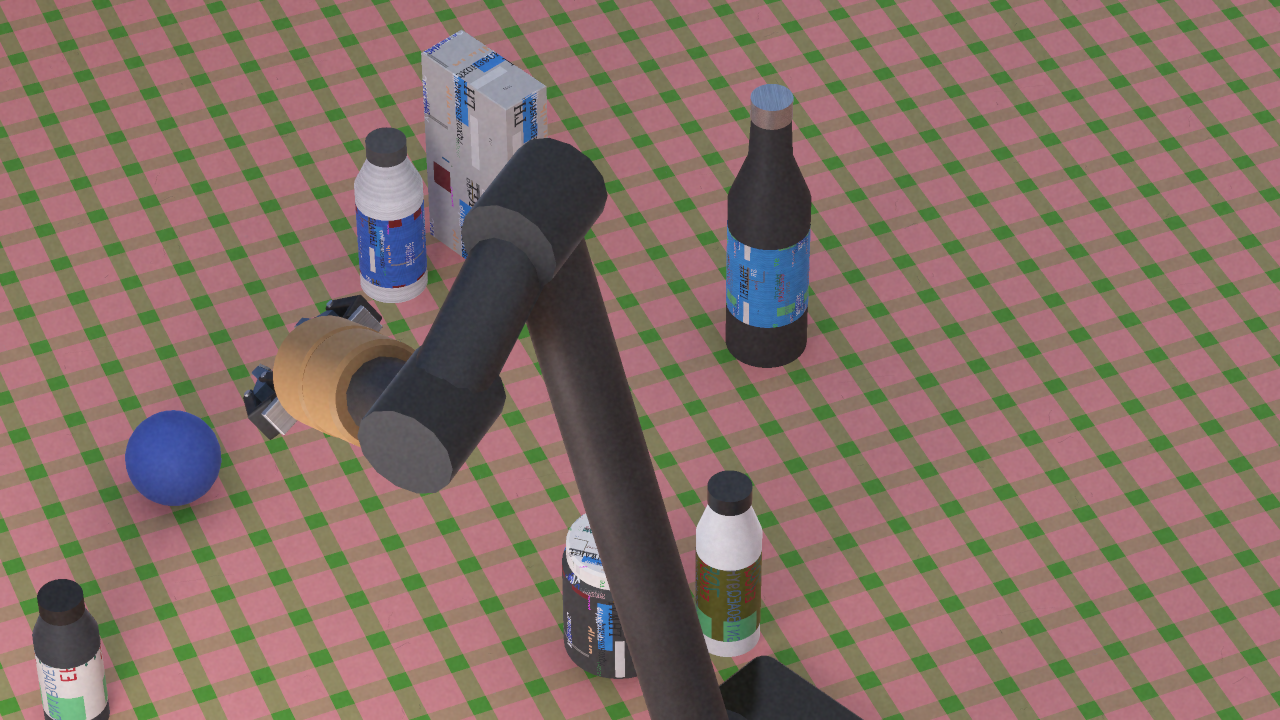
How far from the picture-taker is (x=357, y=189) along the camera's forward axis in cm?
299.3

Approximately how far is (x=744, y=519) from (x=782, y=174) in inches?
11.72

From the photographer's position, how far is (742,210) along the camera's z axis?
2905 mm

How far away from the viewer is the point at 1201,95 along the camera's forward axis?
3.22 metres

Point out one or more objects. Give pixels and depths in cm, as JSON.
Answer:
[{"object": "bottle", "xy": [768, 240], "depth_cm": 291.1}]

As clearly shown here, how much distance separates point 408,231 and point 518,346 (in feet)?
0.38

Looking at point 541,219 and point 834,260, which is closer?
point 541,219

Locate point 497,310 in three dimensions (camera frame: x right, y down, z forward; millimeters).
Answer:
(-79, -28, 2278)

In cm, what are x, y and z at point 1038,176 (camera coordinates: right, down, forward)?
(30.7, -14.1, 315.2)

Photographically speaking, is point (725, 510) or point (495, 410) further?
point (725, 510)

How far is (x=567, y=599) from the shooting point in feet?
8.99

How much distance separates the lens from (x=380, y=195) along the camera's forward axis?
2.98 meters

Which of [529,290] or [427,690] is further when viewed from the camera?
[427,690]

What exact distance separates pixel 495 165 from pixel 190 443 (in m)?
0.32

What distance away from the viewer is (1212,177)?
315.1 centimetres

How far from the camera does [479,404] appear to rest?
2279 mm

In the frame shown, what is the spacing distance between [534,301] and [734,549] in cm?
46.3

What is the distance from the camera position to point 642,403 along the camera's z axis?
2968 mm
